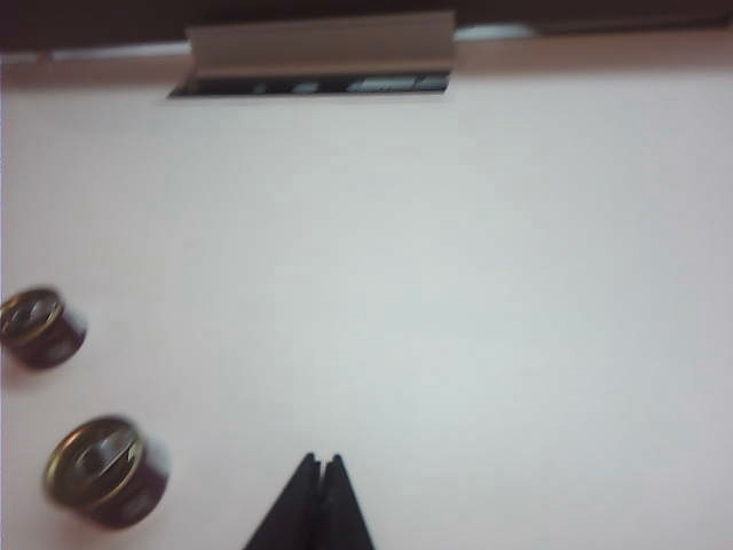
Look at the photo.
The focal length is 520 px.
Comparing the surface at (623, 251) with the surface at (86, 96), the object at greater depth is the surface at (86, 96).
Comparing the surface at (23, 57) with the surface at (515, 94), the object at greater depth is the surface at (23, 57).
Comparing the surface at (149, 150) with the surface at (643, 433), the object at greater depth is the surface at (149, 150).
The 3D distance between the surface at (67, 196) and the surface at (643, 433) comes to 56.9cm.
